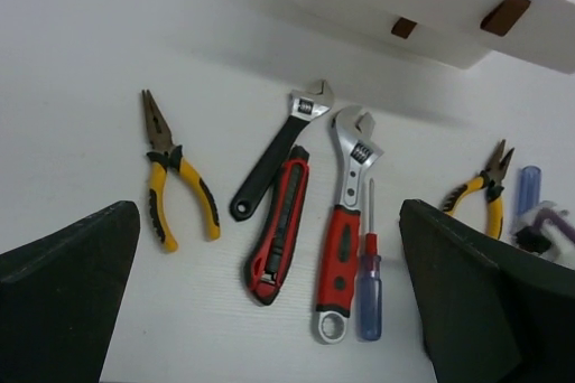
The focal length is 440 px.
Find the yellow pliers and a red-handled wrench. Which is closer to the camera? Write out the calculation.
Yellow pliers: pixel (166, 155), depth ≈ 41.1 cm
Red-handled wrench: pixel (358, 152), depth ≈ 47.6 cm
Depths: 41.1 < 47.6
Answer: yellow pliers
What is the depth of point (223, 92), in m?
0.46
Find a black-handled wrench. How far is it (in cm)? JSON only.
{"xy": [313, 102], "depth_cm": 48.3}
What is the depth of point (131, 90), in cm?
43.3
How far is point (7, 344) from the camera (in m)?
0.08
